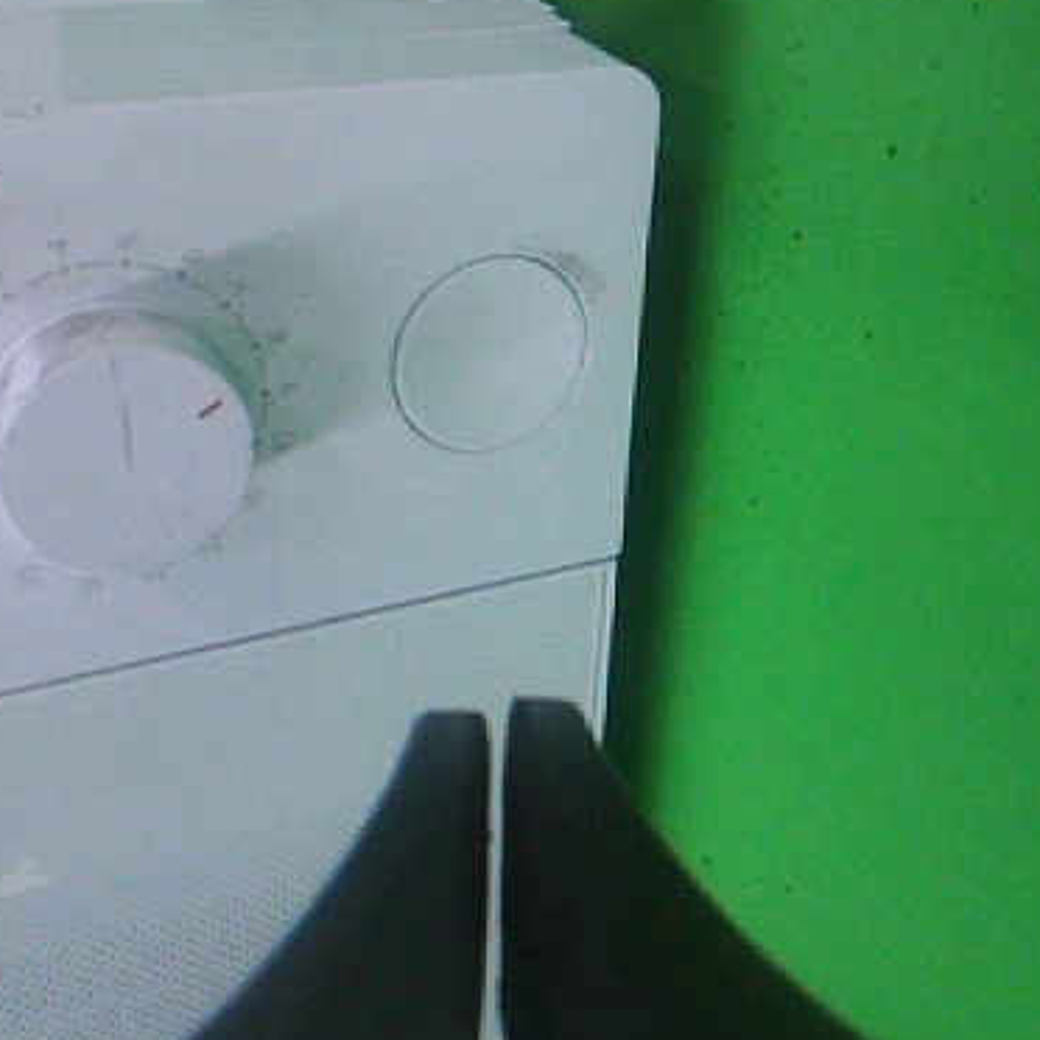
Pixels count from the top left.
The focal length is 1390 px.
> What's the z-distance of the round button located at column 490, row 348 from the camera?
Approximately 231 mm.
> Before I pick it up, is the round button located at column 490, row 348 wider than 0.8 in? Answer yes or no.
yes
